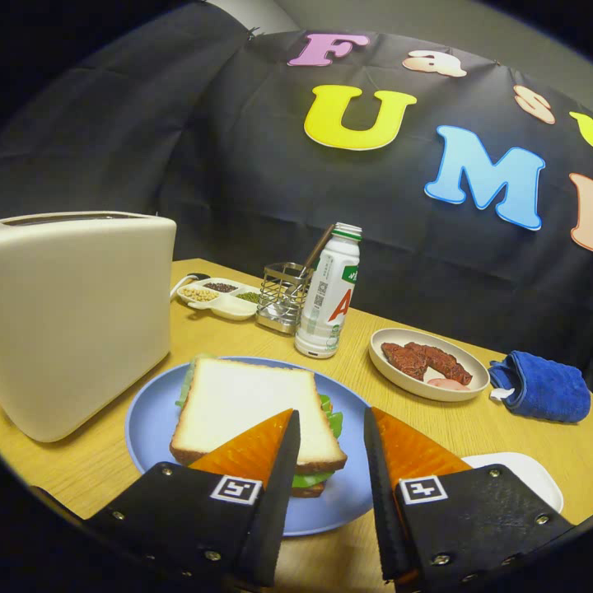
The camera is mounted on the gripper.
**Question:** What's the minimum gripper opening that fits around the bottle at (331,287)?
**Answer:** Best guess: 5.6 cm.

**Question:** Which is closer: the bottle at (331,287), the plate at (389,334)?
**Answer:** Closer: the bottle

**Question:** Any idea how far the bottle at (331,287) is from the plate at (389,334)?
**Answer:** approx 19.5 cm

